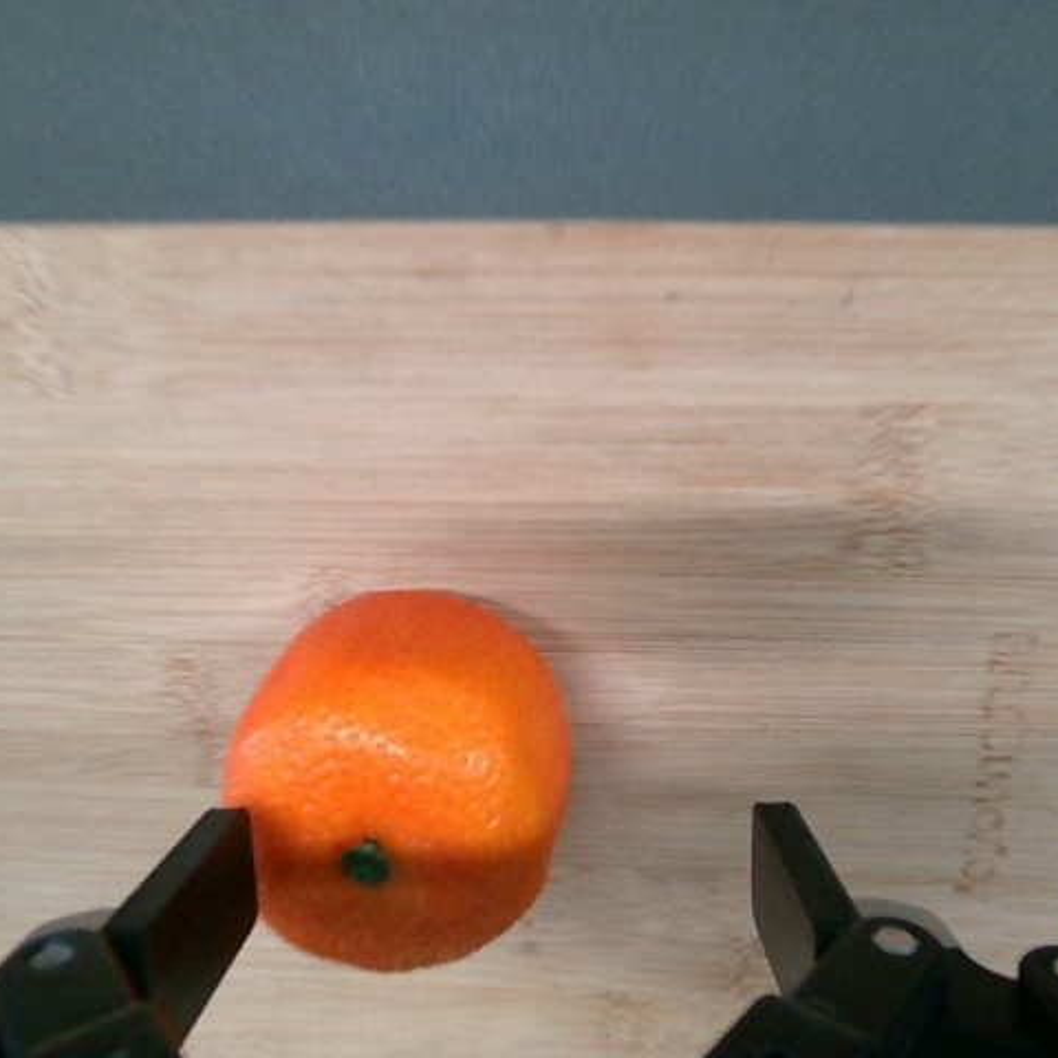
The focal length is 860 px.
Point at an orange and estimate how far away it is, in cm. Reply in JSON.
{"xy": [400, 765], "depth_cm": 14.4}
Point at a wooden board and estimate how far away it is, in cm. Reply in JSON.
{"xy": [805, 490], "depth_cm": 18.2}
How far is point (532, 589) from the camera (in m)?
0.190
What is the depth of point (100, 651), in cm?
20.0
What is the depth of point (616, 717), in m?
0.197
